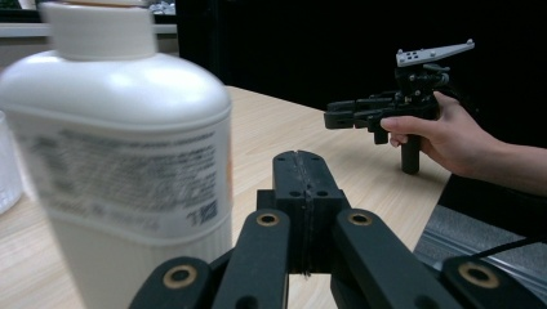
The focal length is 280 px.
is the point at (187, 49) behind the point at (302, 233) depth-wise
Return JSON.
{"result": true}
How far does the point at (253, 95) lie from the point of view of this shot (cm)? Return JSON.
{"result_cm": 73.2}
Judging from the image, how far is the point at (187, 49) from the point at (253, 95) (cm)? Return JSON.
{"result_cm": 91.4}
